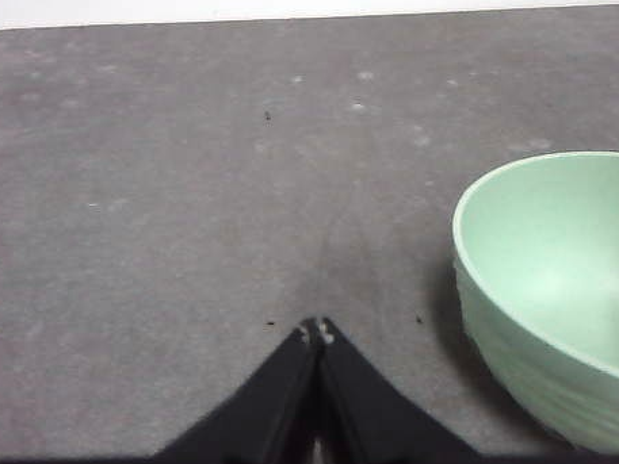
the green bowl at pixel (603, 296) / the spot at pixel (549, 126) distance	9 inches
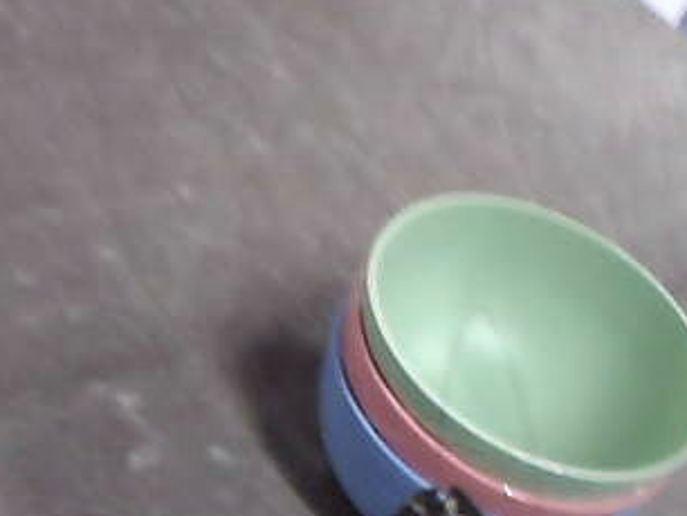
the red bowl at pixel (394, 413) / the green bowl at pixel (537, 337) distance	6 inches
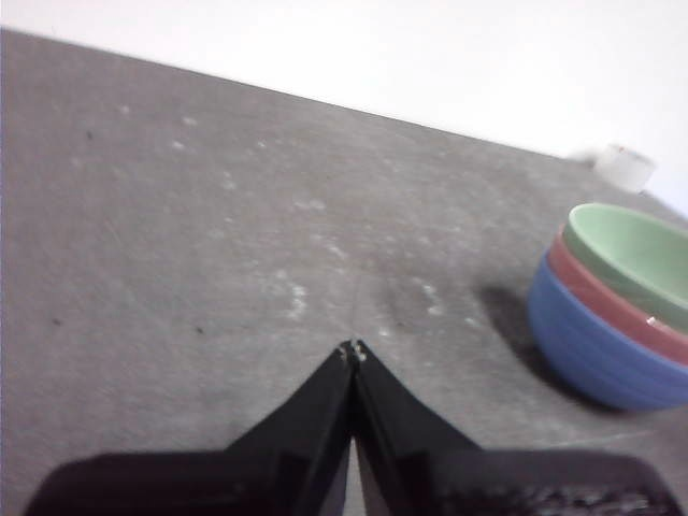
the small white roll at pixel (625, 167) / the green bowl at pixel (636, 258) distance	28 inches
